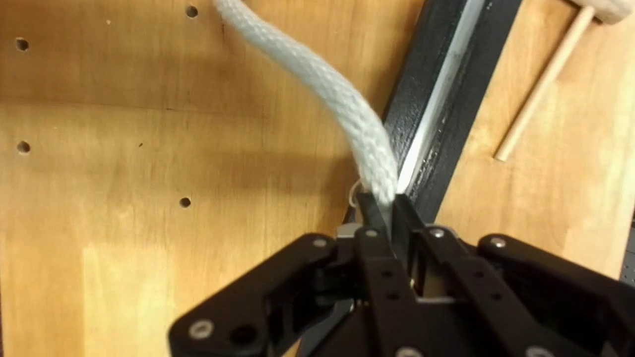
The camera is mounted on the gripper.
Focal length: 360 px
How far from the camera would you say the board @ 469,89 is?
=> 27.4 cm
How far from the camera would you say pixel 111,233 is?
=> 31.6 cm
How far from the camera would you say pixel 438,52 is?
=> 26.8 cm
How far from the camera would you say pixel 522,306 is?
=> 8.4 cm
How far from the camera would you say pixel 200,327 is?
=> 8.4 cm
